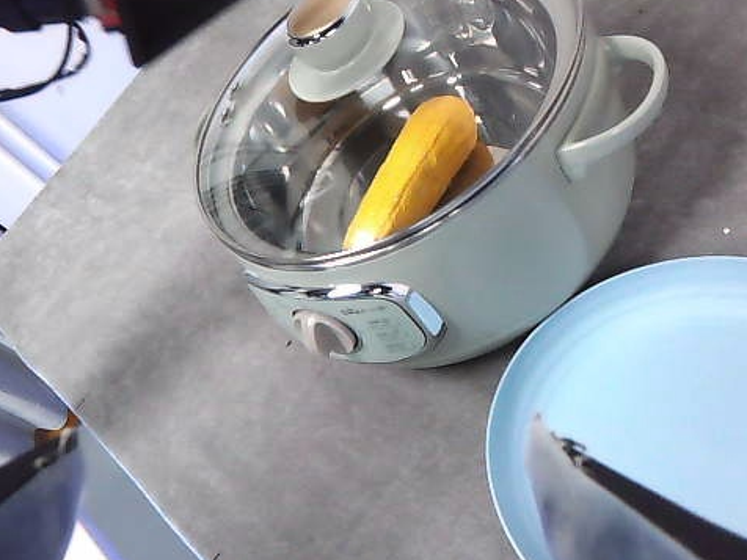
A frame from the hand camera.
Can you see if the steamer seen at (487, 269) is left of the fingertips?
No.
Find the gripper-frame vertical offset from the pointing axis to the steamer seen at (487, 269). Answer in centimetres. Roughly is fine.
4 centimetres down.
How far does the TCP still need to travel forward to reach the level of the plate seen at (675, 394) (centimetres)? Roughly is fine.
21 centimetres.
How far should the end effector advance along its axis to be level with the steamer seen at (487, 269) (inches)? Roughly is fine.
9 inches.
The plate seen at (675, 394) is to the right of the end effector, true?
Yes.
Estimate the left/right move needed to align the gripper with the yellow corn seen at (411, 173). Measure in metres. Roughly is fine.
0.06 metres right.
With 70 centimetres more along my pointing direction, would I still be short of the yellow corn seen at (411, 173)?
No.
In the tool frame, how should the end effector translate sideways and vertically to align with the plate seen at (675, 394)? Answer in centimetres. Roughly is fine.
19 centimetres right, 10 centimetres down.
